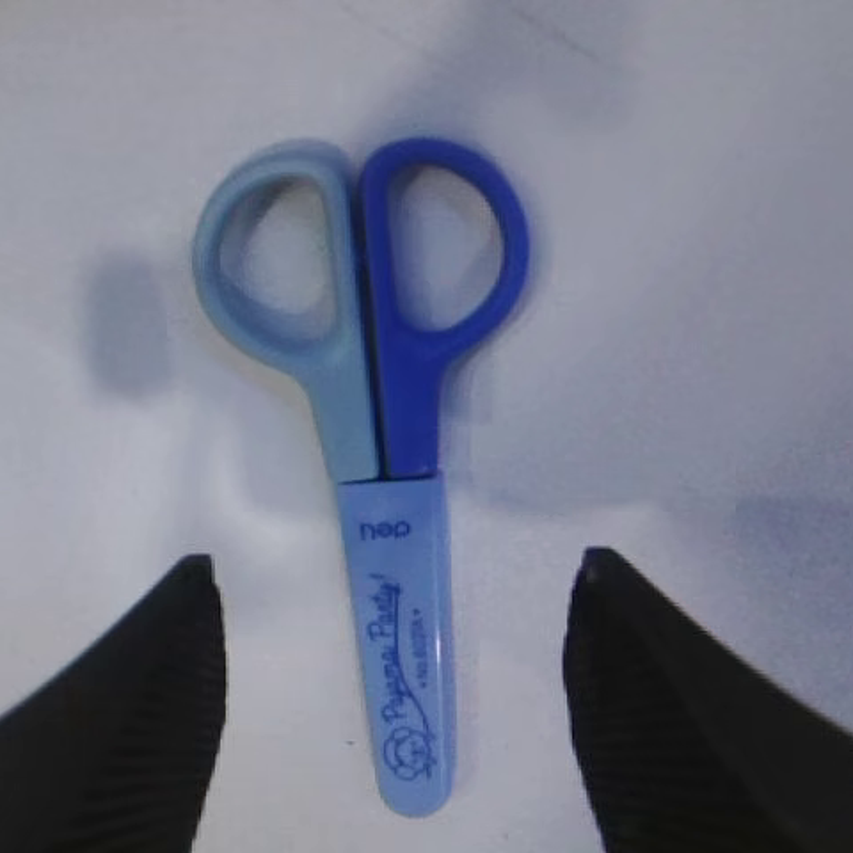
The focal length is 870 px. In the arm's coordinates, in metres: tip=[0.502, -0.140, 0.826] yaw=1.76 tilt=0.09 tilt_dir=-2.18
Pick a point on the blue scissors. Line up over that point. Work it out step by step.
Blue scissors: at (372, 374)
Spot straight below the gripper: (397, 489)
Error right in the picture ≈ -0.004 m
Error up in the picture ≈ 0.019 m
Picture right, in the arm's axes = (cos(yaw), sin(yaw)) = (cos(1.76), sin(1.76)) = (-0.188, 0.982)
Picture up, in the arm's axes = (-sin(yaw), cos(yaw)) = (-0.982, -0.188)
Move = error right × picture right + error up × picture up = -0.004 × (-0.188, 0.982) + 0.019 × (-0.982, -0.188) = (-0.018, -0.007) m
Goal = tip + move = (0.502, -0.140) + (-0.018, -0.007) = (0.484, -0.147) m
Distance to move = √((-0.018)² + (-0.007)²) = 0.019 m
Lined up before moving (within 0.02 m)? 0.019 < 0.02, so yes
